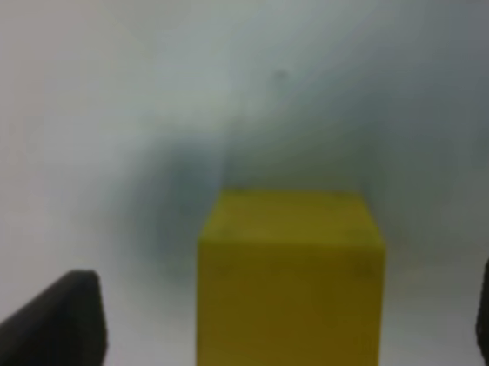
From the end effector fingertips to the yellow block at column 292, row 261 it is 0.011 m.
